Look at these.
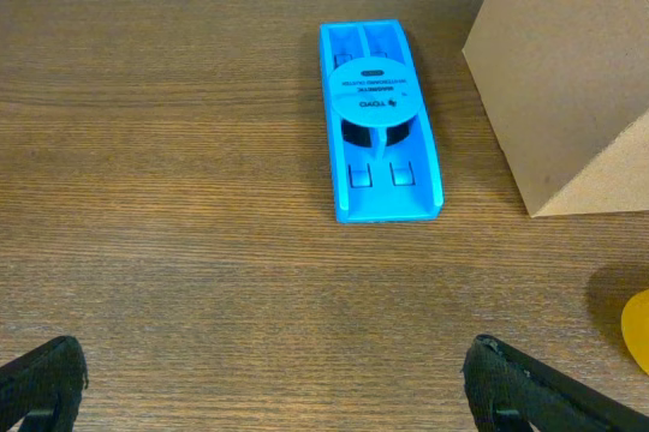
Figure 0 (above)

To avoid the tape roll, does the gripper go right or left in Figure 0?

left

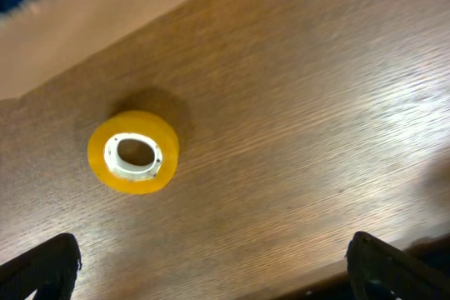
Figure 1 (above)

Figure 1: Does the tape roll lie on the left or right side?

left

